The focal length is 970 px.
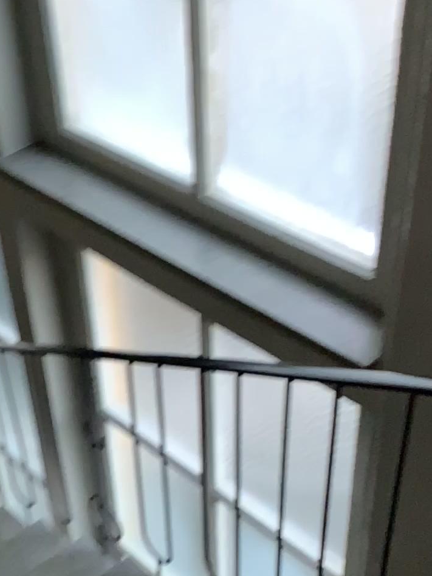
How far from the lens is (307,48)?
233 cm

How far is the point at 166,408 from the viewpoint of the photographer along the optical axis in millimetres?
3577

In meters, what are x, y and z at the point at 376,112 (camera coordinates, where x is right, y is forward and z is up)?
(0.36, 2.26, 0.39)

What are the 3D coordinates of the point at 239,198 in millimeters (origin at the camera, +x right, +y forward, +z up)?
(64, 2727, 245)

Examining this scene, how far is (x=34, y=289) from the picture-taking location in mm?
3561

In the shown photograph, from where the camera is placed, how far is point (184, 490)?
3.59m

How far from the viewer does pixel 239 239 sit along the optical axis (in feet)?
9.06

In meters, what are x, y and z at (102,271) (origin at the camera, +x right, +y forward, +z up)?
(-0.42, 3.60, 0.06)

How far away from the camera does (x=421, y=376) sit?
2.15 meters

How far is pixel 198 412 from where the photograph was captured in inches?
134

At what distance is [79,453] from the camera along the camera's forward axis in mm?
3891

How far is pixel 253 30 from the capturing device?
7.94ft
